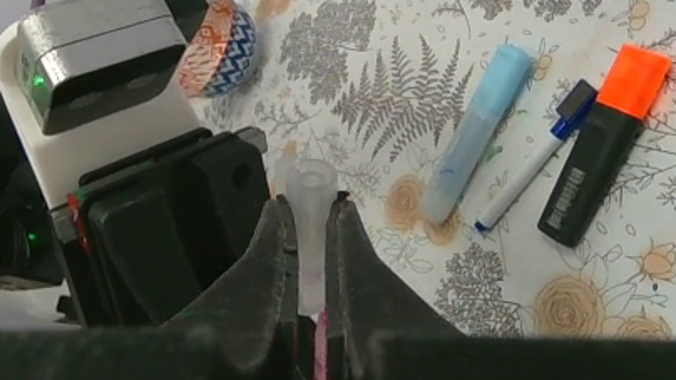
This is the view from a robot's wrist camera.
I need the width of the bright orange cap @ column 629, row 91. I need it in cm.
2.5
width of the light-blue cap @ column 507, row 74, in cm?
2.4
The light-blue cap @ column 507, row 74, length end to end, in cm?
4.3
